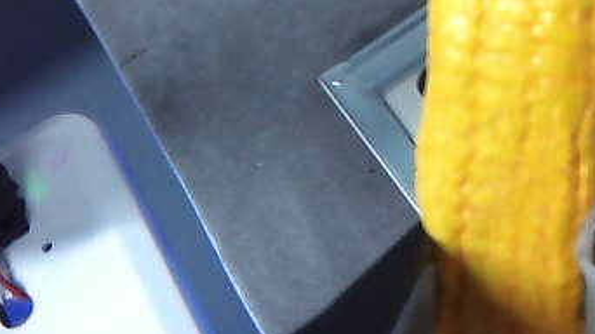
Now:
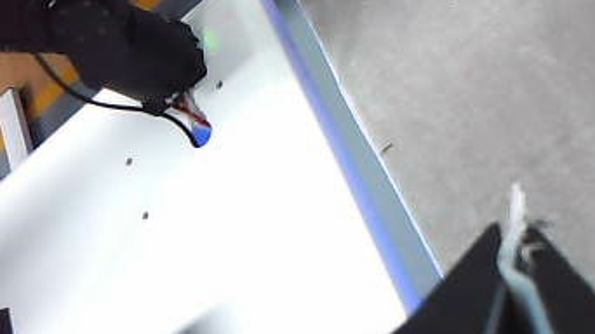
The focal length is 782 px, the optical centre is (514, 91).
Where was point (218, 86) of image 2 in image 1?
[45, 248]
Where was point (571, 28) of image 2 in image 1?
hidden
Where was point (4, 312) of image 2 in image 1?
out of view
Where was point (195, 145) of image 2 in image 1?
[7, 324]
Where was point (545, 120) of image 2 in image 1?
hidden
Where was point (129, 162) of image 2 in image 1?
out of view
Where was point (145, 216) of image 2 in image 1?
out of view
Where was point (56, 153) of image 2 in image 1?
out of view
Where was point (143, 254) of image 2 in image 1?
out of view
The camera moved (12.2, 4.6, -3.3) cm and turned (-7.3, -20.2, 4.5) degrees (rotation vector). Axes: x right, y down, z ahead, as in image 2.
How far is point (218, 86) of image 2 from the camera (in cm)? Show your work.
In image 1: (45, 248)
Lens distortion: small
Without the rotation = (45, 248) rotated by (7.3, 20.2, -4.5) degrees = (378, 154)
Parallax in x = 378 - 218 = 160 px
Pixels from centre = 378 - 514 = -136 px
Depth = (focal length · move right - pixels from centre · move ahead) / parallax = (782 · 12.2 - (-136) · (-3.3)) / 160 = (9540.4 - 448.8) / 160 = 9091.6 / 160 = 56.8 cm
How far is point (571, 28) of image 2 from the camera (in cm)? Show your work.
In image 1: hidden, so can't triangulate
Depth ≈ 45.3 cm
